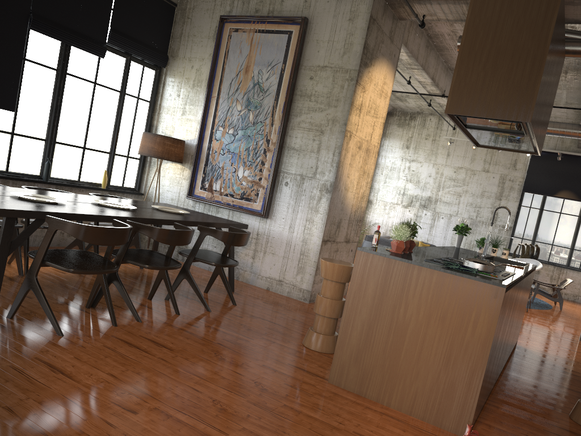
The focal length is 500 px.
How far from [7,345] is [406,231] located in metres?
3.49

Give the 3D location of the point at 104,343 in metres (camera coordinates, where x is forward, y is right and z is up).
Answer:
(4.36, -1.62, -0.95)

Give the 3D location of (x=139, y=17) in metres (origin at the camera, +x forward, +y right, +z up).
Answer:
(8.31, -2.50, 3.58)

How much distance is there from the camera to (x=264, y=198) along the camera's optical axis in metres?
7.94

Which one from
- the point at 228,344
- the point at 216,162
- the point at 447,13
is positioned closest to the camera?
the point at 228,344

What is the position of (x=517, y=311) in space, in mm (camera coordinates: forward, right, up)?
(5889, 2654, -910)

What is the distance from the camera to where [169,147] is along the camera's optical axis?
27.0ft

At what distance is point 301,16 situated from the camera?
7747mm

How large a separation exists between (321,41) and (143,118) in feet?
11.5

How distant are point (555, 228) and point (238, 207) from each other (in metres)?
12.1

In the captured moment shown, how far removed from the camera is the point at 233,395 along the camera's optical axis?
12.7 ft

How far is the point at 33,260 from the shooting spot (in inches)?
173

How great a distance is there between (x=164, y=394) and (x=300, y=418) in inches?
40.1

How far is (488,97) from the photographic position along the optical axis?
3993 mm

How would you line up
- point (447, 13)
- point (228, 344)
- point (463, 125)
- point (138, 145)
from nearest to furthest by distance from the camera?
point (463, 125) → point (228, 344) → point (447, 13) → point (138, 145)

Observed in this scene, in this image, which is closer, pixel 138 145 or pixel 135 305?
pixel 135 305

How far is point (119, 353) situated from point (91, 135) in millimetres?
5013

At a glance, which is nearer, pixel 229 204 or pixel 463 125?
pixel 463 125

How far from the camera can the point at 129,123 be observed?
8.73m

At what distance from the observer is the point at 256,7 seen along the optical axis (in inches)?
321

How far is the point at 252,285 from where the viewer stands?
8.07 metres

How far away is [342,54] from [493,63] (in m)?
3.75

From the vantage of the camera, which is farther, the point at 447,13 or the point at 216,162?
the point at 216,162
